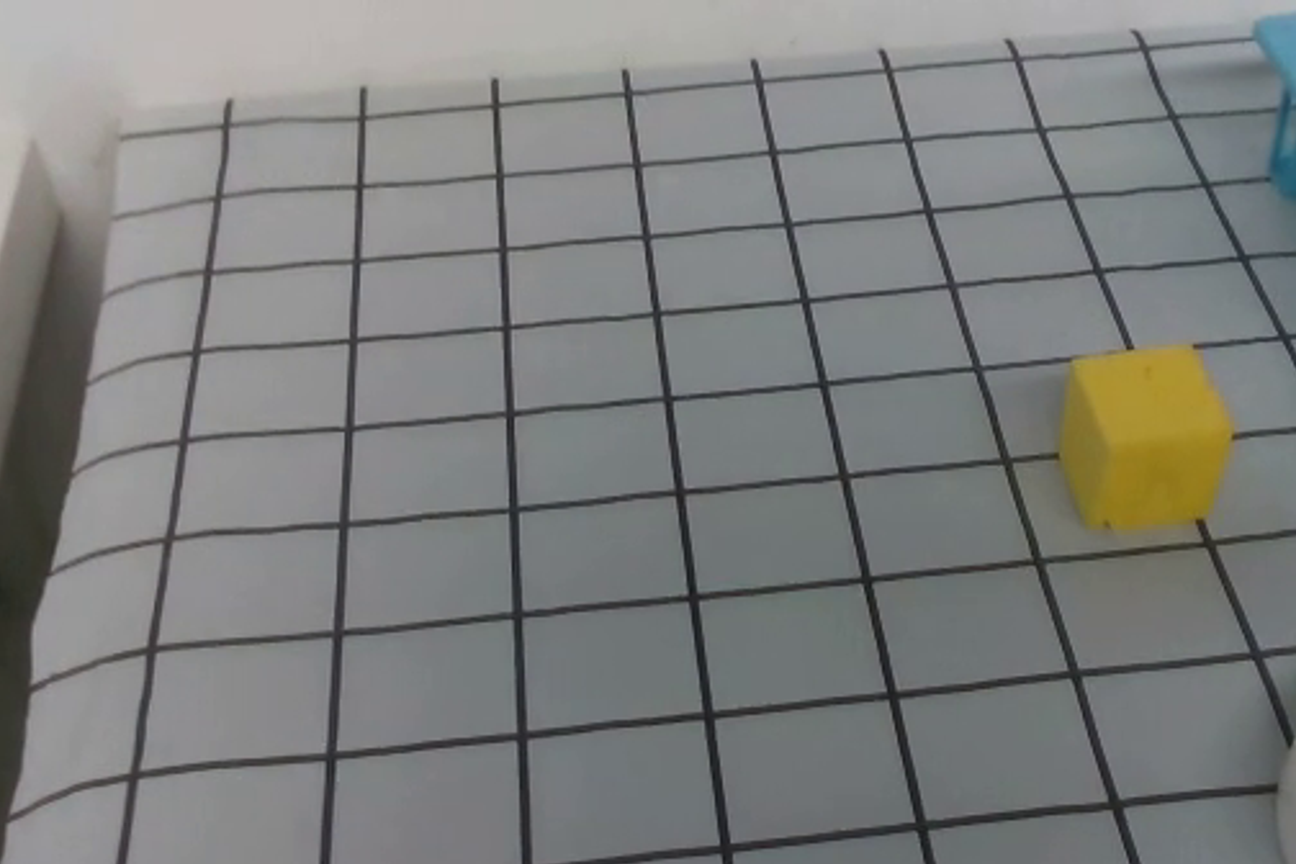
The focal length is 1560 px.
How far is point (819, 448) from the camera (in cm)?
50.2
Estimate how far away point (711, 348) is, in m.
0.535
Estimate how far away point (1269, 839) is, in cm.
40.2
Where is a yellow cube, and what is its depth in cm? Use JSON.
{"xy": [1148, 425], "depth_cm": 44.9}
